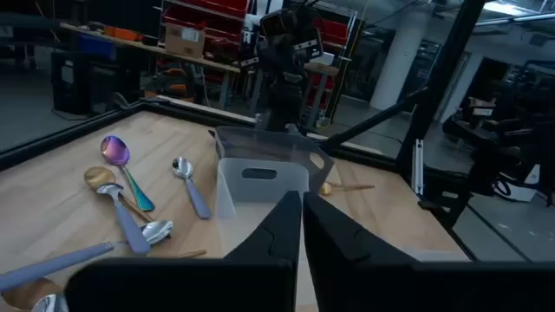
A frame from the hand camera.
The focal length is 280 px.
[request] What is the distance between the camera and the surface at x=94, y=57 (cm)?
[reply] 271.0 cm
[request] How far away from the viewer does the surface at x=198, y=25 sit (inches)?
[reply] 127.6 in
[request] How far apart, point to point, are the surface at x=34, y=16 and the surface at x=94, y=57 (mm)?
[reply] 1023 mm
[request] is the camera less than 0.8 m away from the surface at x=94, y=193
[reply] yes
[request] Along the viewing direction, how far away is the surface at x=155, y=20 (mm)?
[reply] 3309 mm
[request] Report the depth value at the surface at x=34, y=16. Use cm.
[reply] 298.6 cm
